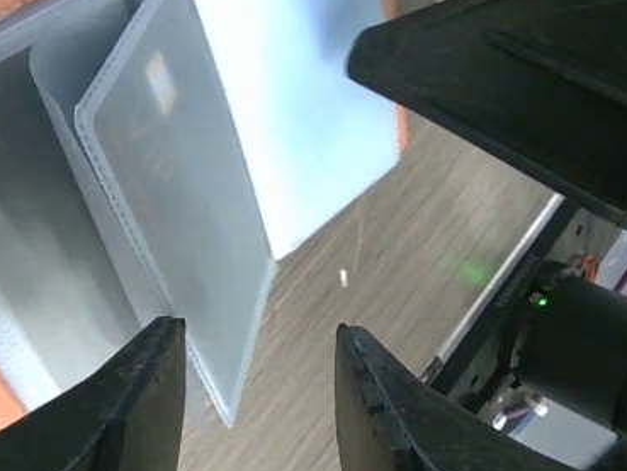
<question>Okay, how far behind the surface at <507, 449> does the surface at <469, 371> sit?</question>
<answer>about 27cm</answer>
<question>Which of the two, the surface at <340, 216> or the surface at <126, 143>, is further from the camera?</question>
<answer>the surface at <340, 216></answer>
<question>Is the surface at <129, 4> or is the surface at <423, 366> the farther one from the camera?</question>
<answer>the surface at <423, 366></answer>
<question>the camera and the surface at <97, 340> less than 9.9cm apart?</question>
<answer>no</answer>
